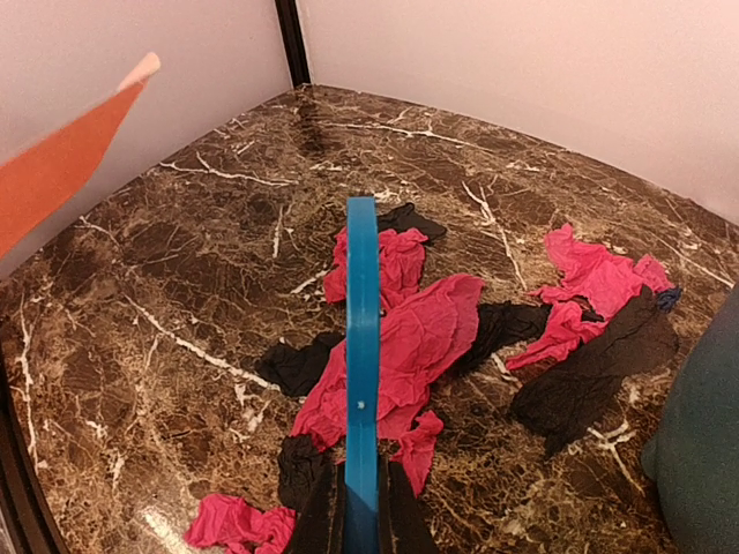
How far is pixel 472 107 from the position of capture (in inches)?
22.35

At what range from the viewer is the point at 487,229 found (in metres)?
0.38

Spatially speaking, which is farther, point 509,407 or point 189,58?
point 189,58

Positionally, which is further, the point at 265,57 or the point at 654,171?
the point at 265,57

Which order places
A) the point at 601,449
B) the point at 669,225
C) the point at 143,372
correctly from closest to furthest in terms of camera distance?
the point at 601,449 < the point at 143,372 < the point at 669,225

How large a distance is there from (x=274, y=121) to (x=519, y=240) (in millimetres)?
458

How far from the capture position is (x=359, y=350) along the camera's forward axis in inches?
3.47

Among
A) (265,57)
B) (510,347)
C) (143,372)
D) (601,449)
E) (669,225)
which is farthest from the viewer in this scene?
(265,57)

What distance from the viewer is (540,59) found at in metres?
0.45

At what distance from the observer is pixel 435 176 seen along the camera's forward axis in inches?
17.90

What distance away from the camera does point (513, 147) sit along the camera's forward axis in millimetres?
489

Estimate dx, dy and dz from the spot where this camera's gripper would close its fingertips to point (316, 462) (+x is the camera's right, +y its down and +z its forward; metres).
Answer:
(-0.027, 0.065, 0.139)

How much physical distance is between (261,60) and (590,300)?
731 millimetres

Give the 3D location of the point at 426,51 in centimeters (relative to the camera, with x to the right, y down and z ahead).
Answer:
(10.9, -36.4, 55.9)

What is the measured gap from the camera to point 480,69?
52.0 cm

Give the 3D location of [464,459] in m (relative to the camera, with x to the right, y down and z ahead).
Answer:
(0.070, 0.119, 0.235)

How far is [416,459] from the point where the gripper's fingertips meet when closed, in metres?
0.16

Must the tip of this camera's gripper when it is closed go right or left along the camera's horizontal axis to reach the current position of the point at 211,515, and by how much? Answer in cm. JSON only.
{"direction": "left", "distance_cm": 9.7}

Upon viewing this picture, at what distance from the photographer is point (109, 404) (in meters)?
0.29

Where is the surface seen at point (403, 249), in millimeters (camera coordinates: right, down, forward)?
(40, -25, 353)

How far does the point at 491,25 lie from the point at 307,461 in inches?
22.53

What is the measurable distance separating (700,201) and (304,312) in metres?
0.53

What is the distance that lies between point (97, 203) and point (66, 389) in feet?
1.21

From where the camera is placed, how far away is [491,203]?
41.0 cm

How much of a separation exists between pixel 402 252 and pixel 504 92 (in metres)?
0.35

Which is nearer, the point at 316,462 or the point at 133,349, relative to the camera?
the point at 316,462

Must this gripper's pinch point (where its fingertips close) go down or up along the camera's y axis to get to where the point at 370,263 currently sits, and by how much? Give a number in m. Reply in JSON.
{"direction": "up", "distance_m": 0.055}
